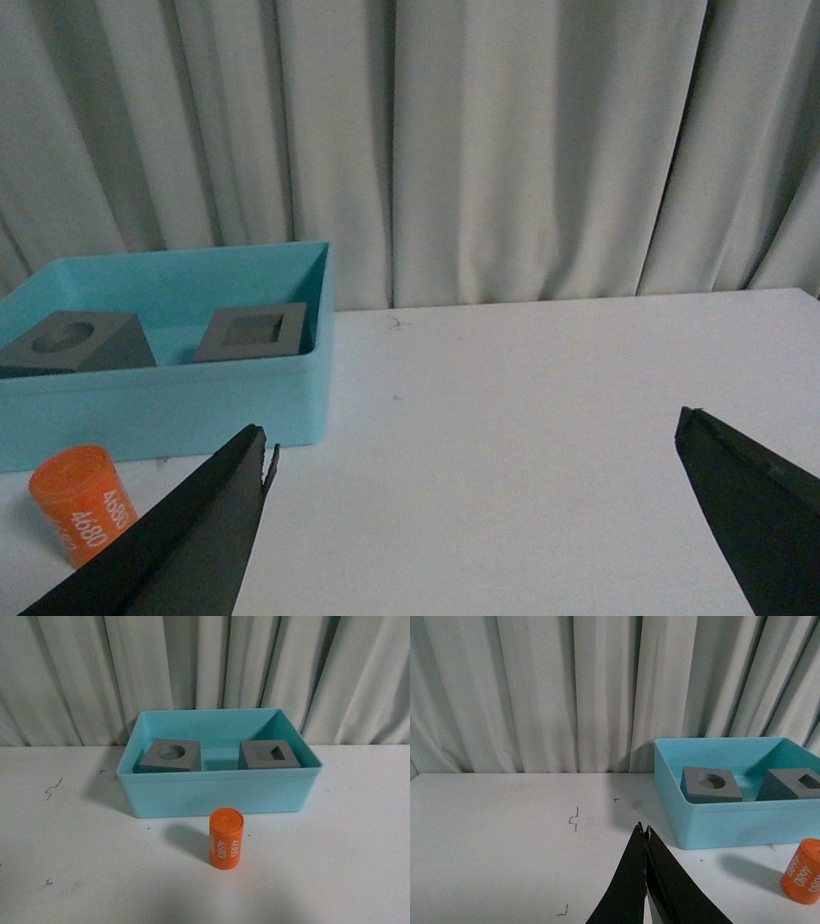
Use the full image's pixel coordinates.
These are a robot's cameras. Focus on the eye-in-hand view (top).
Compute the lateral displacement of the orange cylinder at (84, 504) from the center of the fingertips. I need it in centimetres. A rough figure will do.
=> 22 centimetres to the left
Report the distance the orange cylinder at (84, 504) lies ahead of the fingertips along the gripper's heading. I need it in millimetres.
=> 146 millimetres
